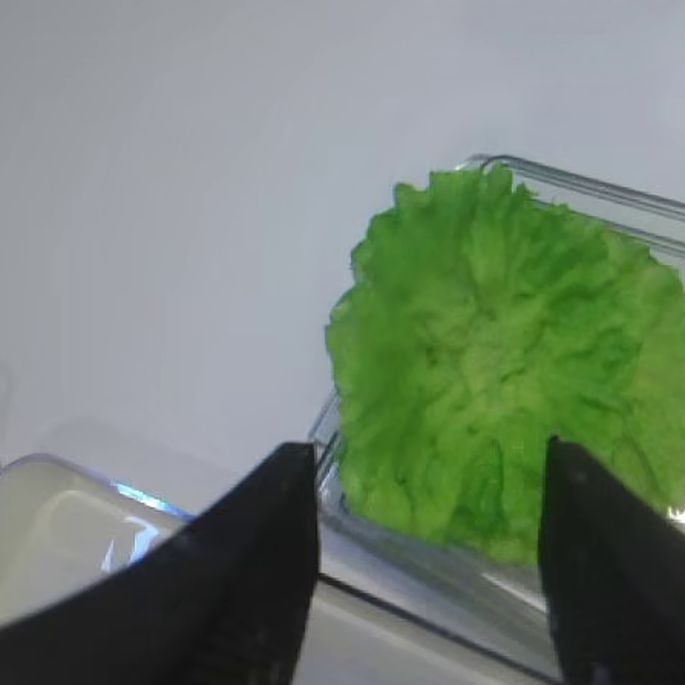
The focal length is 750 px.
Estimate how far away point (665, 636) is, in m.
0.064
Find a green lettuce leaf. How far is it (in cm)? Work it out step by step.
Location: (503, 322)
Edges: (470, 545), (583, 218)
Size in the image = √((583 - 470)² + (545 - 218)²) = 346 px
Actual size ≈ 11.2 cm
Depth = focal length × actual size / size in the image = 750 × 11.2 / 346 = 24.3 cm
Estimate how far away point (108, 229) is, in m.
0.404
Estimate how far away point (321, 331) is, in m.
0.337
